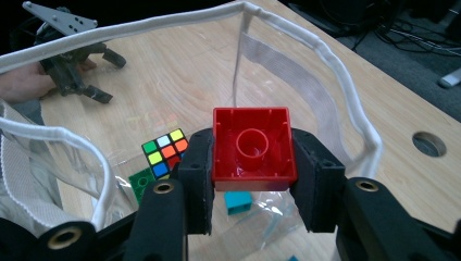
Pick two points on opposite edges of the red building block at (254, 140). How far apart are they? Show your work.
True span ≈ 3.7 cm
Opposite edges: (254, 108), (254, 190)
Span in pixels = 190 - 108 = 82 px
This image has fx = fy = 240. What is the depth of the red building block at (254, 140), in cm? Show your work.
Depth = focal length × true span / span in pixels = 240 × 3.7 / 82 = 10.8 cm
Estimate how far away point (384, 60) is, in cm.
149.2
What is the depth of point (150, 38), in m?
0.526
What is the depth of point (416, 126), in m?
0.393
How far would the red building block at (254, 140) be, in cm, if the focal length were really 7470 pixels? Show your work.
Depth = focal length × true span / span in pixels = 7470 × 3.7 / 82 = 337.1 cm
